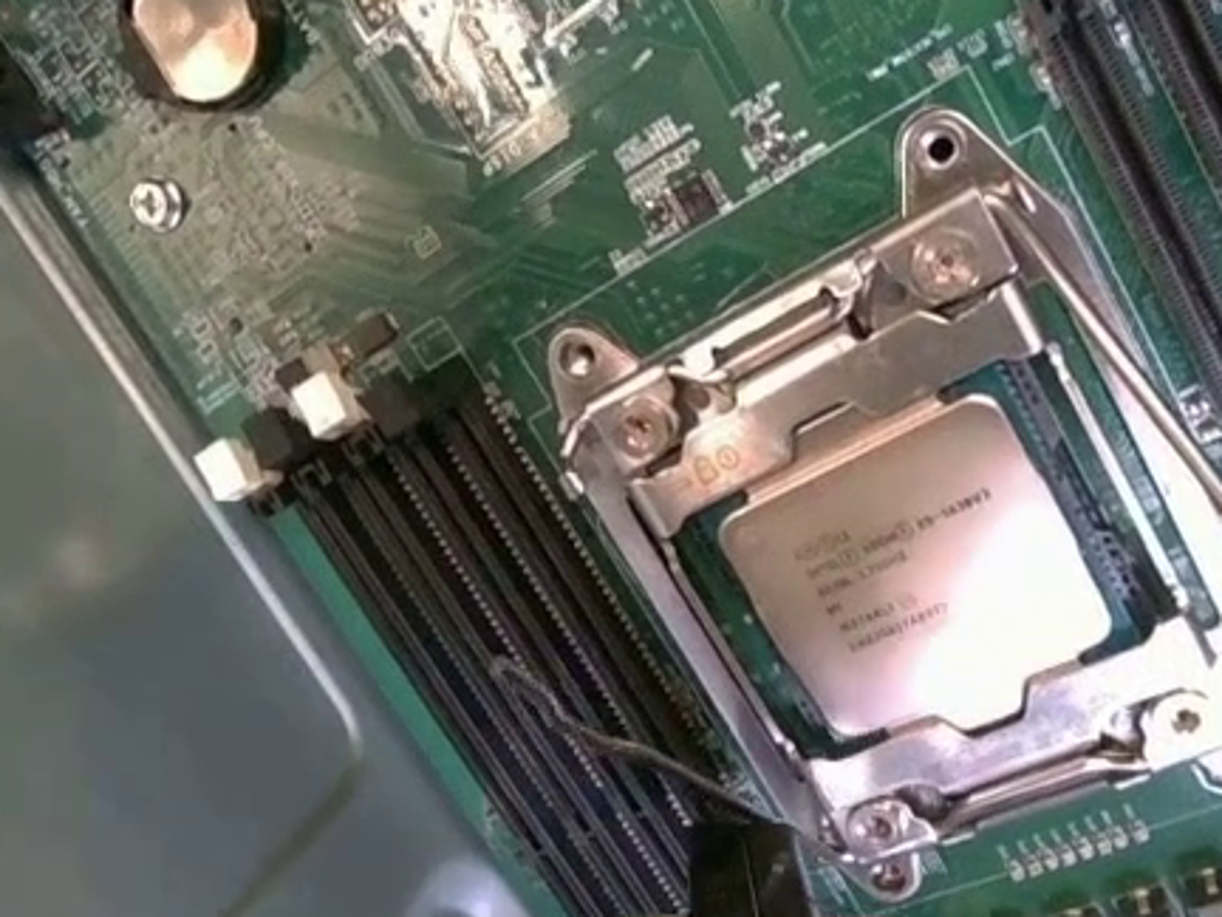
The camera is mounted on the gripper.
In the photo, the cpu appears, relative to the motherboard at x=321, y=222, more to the right.
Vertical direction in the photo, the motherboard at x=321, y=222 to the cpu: down.
